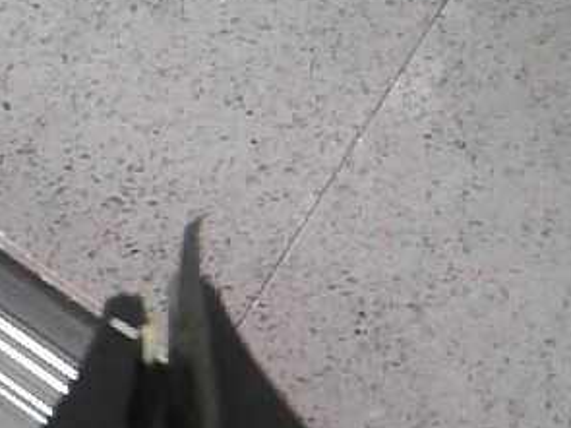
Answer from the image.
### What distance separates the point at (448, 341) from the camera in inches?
12.1 in

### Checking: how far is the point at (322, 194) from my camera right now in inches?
12.4 in

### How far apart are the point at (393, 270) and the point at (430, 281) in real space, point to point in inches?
0.5 in

